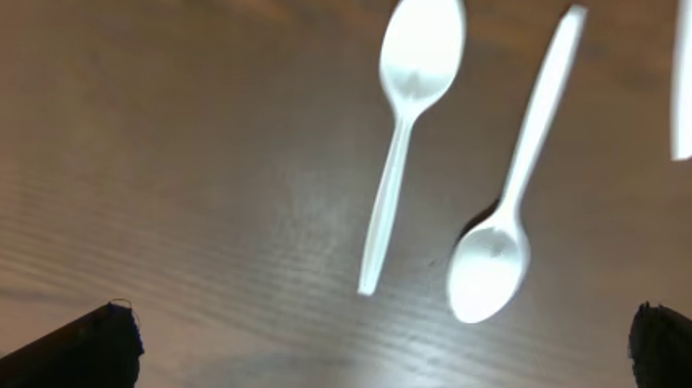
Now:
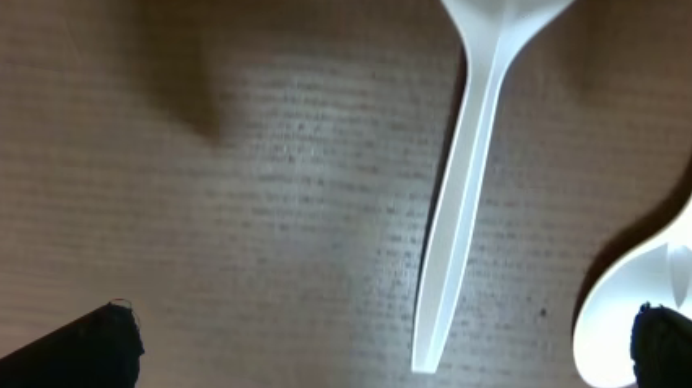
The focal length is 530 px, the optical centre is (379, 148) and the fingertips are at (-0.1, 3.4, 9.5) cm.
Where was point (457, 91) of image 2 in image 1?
[390, 133]
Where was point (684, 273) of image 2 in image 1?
[501, 244]
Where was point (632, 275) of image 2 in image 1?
[475, 243]
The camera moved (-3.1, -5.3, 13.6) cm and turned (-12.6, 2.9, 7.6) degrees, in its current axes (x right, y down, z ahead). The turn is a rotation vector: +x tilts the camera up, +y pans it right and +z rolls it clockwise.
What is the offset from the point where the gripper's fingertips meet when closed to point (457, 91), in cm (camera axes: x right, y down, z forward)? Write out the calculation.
Same point in image 1: (390, 133)
Lens distortion: small
Corrected for the turn = (390, 133) rotated by (12.6, -2.9, -7.6) degrees = (353, 14)
Shift in x = 353 - 457 = -104 px
Pixels from centre = 353 - 379 = -26 px
Depth = (focal length × move right - pixels from centre × move ahead) / shift = (530 × (-3.1) - (-26) × 13.6) / (-104) = (-1643 - (-353.6)) / (-104) = -1289.4 / (-104) = 12.4 cm
Right of the camera = (x - centre x) × depth / focal length = (457 - 379) × 12.4 / 530 = 1.8 cm
Down from the camera = (y - centre y) × depth / focal length = (91 - 148) × 12.4 / 530 = -1.3 cm
From the fingertips = (right, down, depth) - fingertips = (1.8, -1.3, 12.4) - (-0.1, 3.4, 9.5) = (1.9, -4.7, 2.9) cm
Between the fingers? no
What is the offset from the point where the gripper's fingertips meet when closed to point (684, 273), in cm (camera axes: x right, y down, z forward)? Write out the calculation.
Same point in image 1: (501, 244)
Lens distortion: small
Corrected for the turn = (501, 244) rotated by (12.6, -2.9, -7.6) degrees = (475, 112)
Shift in x = 475 - 684 = -209 px
Pixels from centre = 475 - 379 = 96 px
Depth = (focal length × move right - pixels from centre × move ahead) / shift = (530 × (-3.1) - 96 × 13.6) / (-209) = (-1643 - 1305.6) / (-209) = -2948.6 / (-209) = 14.1 cm
Right of the camera = (x - centre x) × depth / focal length = (684 - 379) × 14.1 / 530 = 8.1 cm
Down from the camera = (y - centre y) × depth / focal length = (273 - 148) × 14.1 / 530 = 3.3 cm
From the fingertips = (right, down, depth) - fingertips = (8.1, 3.3, 14.1) - (-0.1, 3.4, 9.5) = (8.2, -0.1, 4.6) cm
Between the fingers? no
